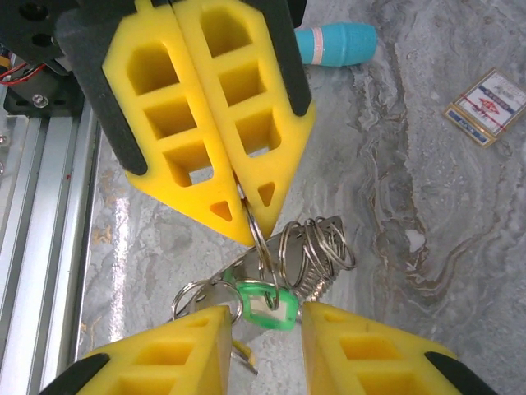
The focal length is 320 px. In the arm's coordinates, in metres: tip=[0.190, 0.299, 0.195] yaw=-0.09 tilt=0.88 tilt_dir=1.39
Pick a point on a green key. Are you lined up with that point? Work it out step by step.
Green key: pixel (263, 306)
Going straight down, the gripper lands at: (260, 324)
Gap right in the image ≈ 0.001 m
Gap up in the image ≈ 0.006 m
Image right, in the arm's axes = (cos(yaw), sin(yaw)) = (cos(-0.09), sin(-0.09)) = (0.996, -0.090)
Image up, in the arm's axes = (-sin(yaw), cos(yaw)) = (0.090, 0.996)
Move = gap right · image right + gap up · image up = 0.001 · (0.996, -0.090) + 0.006 · (0.090, 0.996) = (0.002, 0.006) m
New position = tip + move = (0.190, 0.299) + (0.002, 0.006) = (0.192, 0.305) m
Length of the move = √(0.002² + 0.006²) = 0.006 m
Lined up (within 0.02 m)? 0.006 < 0.02, so yes
